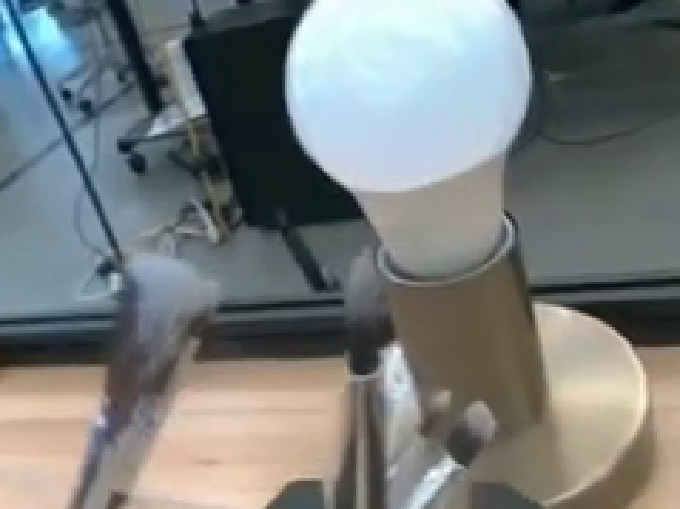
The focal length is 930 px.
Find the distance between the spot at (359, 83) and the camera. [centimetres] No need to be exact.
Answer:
From where the picture was taken, the spot at (359, 83) is about 22 cm away.
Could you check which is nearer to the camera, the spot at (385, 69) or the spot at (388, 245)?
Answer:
Depth-wise, of the spot at (385, 69) and the spot at (388, 245), the nearer is the spot at (385, 69).
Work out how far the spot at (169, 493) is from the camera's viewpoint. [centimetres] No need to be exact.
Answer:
The spot at (169, 493) appears at a camera distance of 33 cm.
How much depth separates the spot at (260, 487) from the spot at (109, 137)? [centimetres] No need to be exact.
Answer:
The spot at (109, 137) is farther from the camera than the spot at (260, 487) by 325 cm.
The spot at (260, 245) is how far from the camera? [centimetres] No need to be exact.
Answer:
The spot at (260, 245) appears at a camera distance of 244 cm.
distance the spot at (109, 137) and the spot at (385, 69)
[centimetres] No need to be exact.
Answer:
As the crow flies, the spot at (109, 137) to the spot at (385, 69) is 349 cm.
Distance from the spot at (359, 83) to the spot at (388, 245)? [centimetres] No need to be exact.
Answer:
The distance from the spot at (388, 245) to the spot at (359, 83) is 5 cm.
